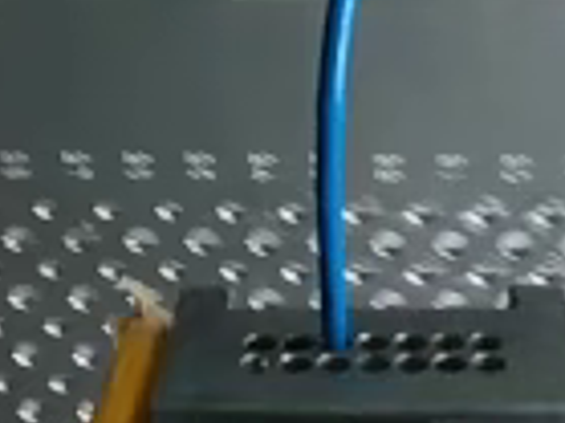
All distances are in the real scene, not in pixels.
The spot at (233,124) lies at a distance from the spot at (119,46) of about 4.2 centimeters.
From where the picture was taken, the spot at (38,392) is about 41.6 centimeters away.
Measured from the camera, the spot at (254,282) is 39.7 centimeters away.
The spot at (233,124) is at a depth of 38.4 centimeters.
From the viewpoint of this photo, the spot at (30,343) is 41.4 centimeters away.
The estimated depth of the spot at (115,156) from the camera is 39.2 centimeters.
